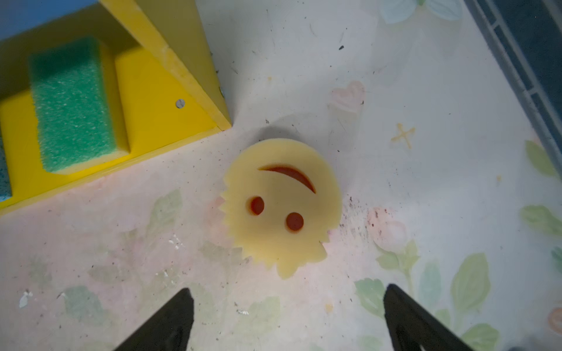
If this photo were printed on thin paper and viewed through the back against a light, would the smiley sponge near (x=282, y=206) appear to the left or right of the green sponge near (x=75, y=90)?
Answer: left
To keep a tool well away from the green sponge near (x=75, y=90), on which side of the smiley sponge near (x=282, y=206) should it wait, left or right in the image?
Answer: right
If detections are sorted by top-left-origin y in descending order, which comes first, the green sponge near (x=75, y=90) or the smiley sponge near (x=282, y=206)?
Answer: the smiley sponge
